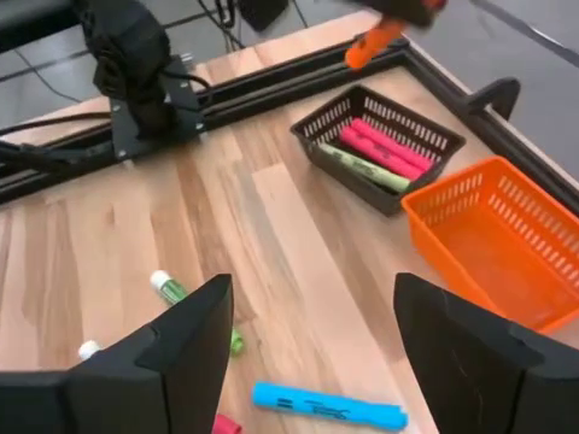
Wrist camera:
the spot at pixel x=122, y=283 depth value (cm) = 41.2
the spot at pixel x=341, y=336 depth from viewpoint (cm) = 35.1
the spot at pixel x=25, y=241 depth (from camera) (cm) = 46.5
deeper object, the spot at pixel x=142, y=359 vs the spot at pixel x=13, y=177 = spot at pixel x=13, y=177
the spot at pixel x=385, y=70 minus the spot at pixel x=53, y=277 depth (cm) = 14.8
